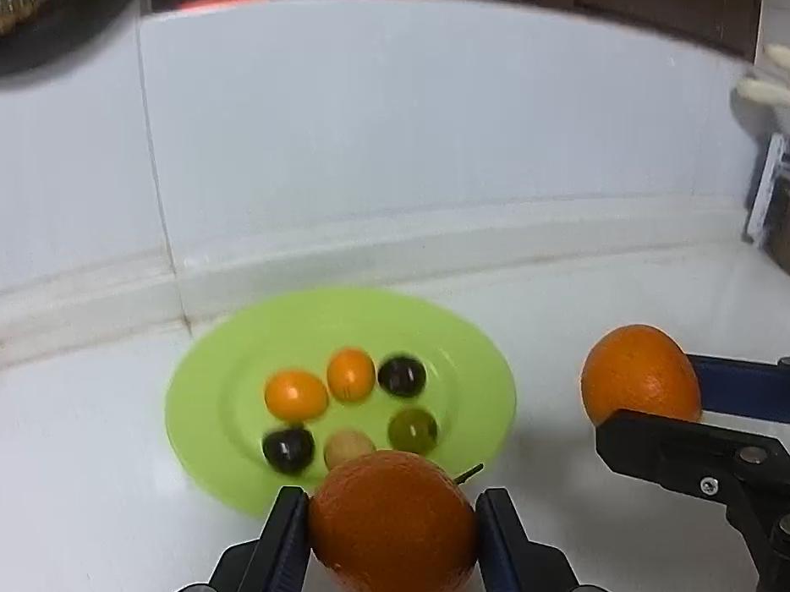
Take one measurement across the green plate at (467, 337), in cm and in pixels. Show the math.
Real span ≈ 22.0 cm
Edge pixels: (166, 426), (503, 357)
Apparent span = √((503 − 166)² + (426 − 357)²) = 344 px
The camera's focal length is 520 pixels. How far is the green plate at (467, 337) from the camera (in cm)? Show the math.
Depth = focal length × real span / apparent span = 520 × 22.0 / 344 = 33.3 cm
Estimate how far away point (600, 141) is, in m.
0.457
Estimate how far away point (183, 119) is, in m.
0.324
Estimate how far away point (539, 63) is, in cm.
38.6
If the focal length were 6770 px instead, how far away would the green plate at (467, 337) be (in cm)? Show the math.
Depth = focal length × real span / apparent span = 6770 × 22.0 / 344 = 433.0 cm
